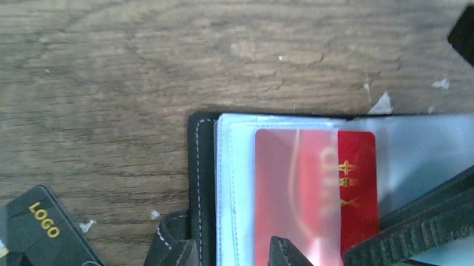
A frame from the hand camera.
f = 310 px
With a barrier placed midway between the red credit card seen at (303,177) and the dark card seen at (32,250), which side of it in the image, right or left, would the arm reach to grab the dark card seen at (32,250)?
left

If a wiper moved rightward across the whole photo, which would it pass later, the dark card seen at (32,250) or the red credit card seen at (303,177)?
the red credit card

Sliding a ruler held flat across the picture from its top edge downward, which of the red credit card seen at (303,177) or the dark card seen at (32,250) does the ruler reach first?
the red credit card

